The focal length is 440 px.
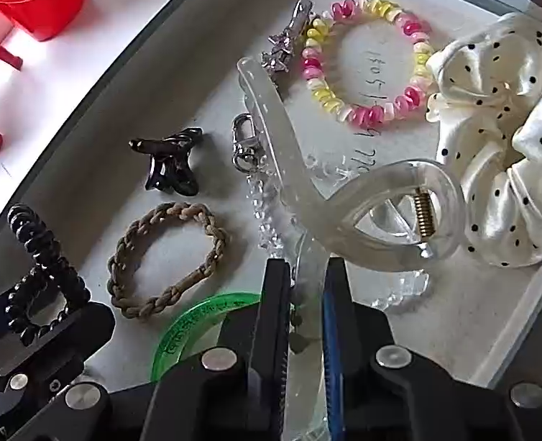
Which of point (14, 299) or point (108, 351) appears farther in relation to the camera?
point (108, 351)

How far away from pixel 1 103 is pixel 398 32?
1.47m

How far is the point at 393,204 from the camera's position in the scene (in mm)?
159

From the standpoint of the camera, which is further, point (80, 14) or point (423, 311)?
point (80, 14)

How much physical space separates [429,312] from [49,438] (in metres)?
0.14

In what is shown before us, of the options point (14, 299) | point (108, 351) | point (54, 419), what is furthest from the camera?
point (108, 351)

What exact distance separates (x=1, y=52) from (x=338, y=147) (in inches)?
58.68

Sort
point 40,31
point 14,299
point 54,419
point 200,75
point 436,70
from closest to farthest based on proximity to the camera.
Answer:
point 54,419, point 436,70, point 14,299, point 200,75, point 40,31

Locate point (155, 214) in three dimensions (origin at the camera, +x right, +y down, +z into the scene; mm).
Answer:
(-52, -2, 196)

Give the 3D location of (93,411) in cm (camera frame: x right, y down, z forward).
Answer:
(-3.1, 3.4, 6.9)

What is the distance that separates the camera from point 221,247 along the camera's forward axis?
18.4 cm

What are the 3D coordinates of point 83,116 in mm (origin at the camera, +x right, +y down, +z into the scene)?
(-95, -49, 203)

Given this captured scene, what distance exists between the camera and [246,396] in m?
0.08

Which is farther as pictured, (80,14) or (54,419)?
(80,14)

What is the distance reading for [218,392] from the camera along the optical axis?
77 mm

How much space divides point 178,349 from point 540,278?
0.14 meters

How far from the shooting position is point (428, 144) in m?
0.18

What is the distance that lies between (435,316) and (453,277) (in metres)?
0.02

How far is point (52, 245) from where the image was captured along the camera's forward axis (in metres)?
0.15

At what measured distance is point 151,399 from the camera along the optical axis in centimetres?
7.6

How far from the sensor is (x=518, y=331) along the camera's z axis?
0.12m

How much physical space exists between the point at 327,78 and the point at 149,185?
9.7 centimetres

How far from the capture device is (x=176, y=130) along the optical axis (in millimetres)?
217
